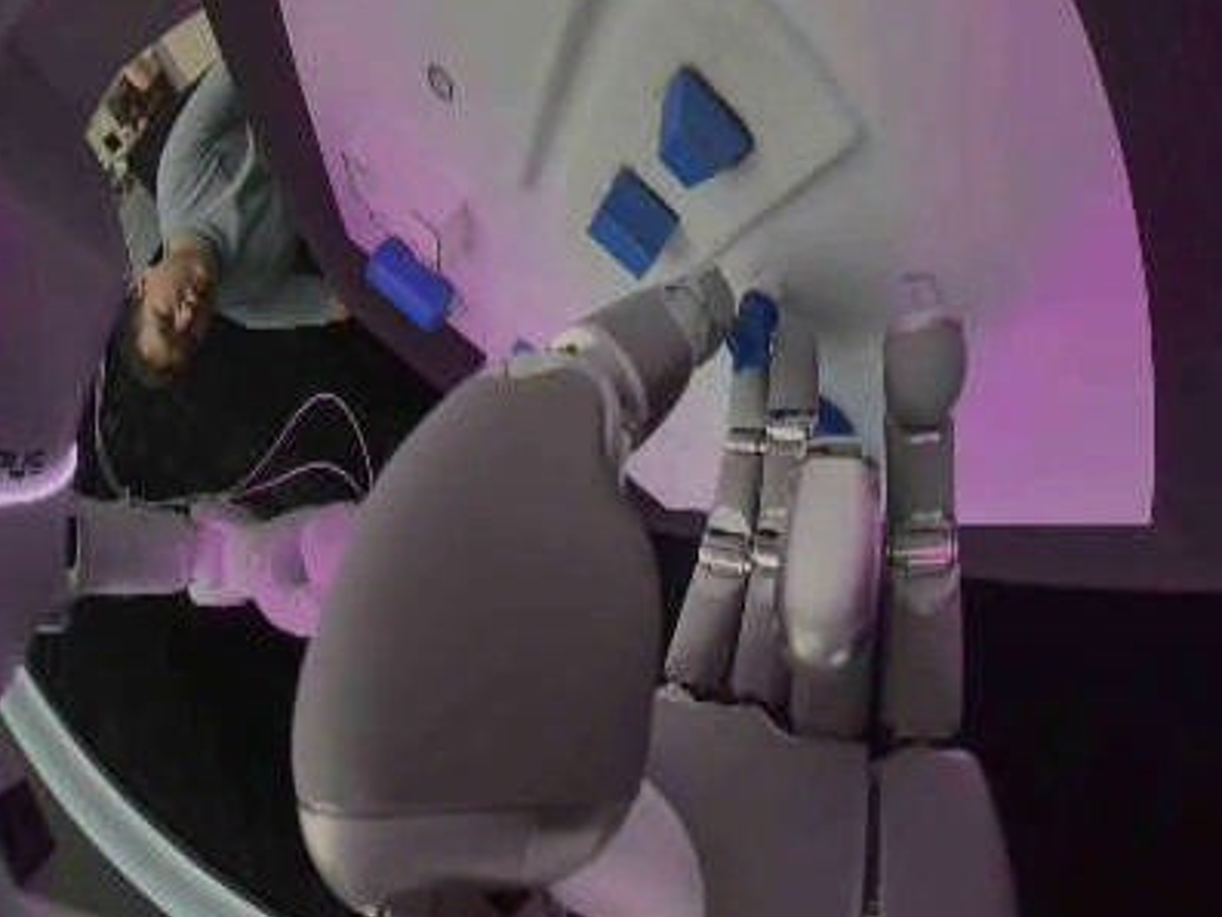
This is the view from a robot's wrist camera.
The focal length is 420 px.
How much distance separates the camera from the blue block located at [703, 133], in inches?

It's 3.2 in away.

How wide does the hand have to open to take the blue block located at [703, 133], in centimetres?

Probably around 1.9 cm.

